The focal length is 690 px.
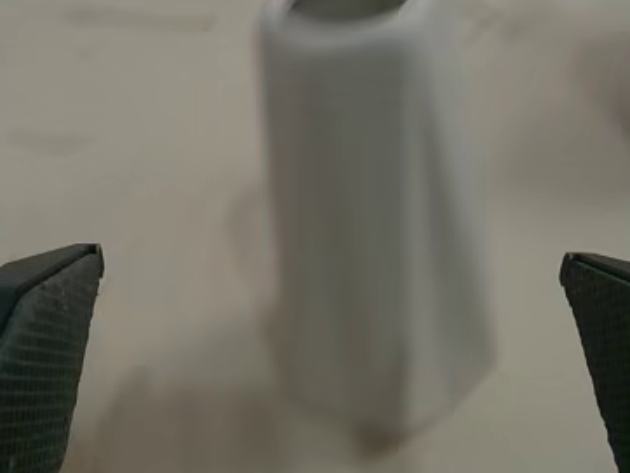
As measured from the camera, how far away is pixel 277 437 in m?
0.21

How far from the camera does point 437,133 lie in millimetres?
158

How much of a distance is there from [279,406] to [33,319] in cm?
14.7

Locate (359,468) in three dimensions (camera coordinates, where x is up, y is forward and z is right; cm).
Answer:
(-6.7, 19.9, 1.3)

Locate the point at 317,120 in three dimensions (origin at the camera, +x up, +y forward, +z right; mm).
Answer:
(25, 151, 0)

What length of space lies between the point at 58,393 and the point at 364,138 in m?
0.09

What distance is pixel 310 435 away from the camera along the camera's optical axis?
20.8cm

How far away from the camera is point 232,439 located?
0.21m

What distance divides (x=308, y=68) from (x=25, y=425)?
0.311 ft

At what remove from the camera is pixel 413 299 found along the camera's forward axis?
0.18 m

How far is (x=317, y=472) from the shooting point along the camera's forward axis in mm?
200

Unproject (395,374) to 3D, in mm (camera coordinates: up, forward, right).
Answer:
(-39, 193, 22)

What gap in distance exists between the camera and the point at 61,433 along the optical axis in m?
0.09

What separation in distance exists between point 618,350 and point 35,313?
7.3 centimetres

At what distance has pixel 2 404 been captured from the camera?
0.07 m

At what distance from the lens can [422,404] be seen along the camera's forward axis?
200 millimetres

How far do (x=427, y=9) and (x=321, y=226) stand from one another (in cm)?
5.5

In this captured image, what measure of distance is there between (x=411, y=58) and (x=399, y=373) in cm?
9.1
